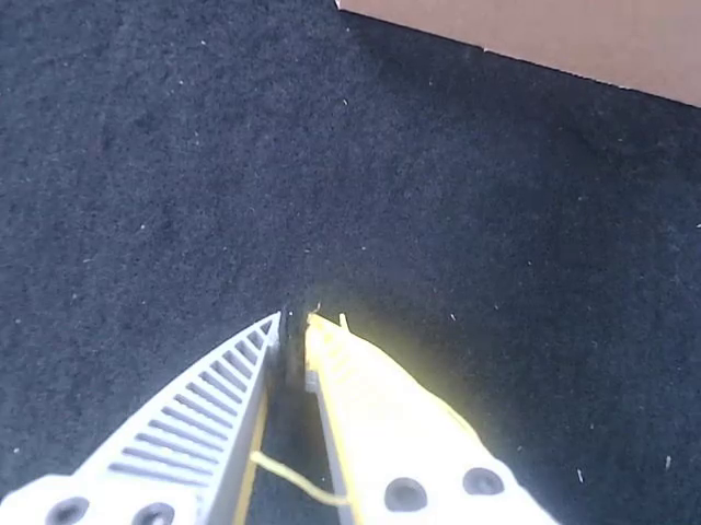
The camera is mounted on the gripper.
Please determine whether pixel (185, 88) is closer to the camera than pixel (31, 421).
Answer:
No
What's the depth to pixel (620, 328)? No need to be exact.
Answer:
Approximately 15 cm
From pixel (480, 510), how far is the box located at (548, 38)? No need to be exact.
Answer:
Approximately 13 cm
Is the box located at (548, 38) nearer than 25 cm to the camera or not?
Answer:
Yes
Am I right that pixel (380, 119) is closer to the camera than pixel (374, 409), or not?
Answer:
No
Compare the depth of pixel (480, 510) and pixel (194, 184). Which is farther?
Answer:
Pixel (194, 184)
So how far is pixel (380, 119) from pixel (31, 421)? No need to be exact.
Answer:
Approximately 13 cm
Now find how far pixel (194, 184) is from pixel (185, 88). No need to be exact.
Answer:
Approximately 3 cm
